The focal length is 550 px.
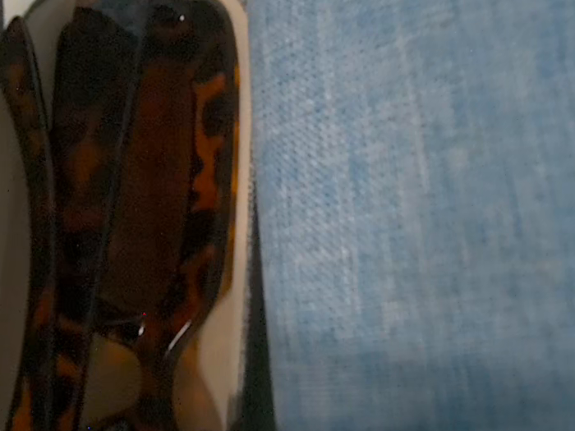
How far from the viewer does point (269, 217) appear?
0.084 meters

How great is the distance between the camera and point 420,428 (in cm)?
7.4

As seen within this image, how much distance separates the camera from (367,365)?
0.076 meters

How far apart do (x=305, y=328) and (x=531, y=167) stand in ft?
0.116

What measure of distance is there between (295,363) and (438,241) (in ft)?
0.080

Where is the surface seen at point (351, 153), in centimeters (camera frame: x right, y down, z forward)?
(0.9, -0.9, 8.0)

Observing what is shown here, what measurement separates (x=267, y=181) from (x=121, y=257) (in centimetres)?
2.9

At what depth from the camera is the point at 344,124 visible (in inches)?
3.18

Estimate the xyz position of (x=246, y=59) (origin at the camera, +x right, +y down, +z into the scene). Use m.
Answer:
(-0.008, -0.026, 0.096)

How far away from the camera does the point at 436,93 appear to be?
7.9cm

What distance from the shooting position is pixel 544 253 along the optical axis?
7.3 centimetres

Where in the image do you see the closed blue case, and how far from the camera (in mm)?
(499, 184), 76 mm

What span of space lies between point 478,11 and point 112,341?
74 mm

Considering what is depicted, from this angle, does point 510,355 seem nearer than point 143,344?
Yes

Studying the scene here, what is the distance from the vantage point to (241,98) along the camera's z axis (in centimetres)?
9.6

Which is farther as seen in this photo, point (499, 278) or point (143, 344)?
point (143, 344)

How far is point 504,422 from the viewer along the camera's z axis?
0.072m
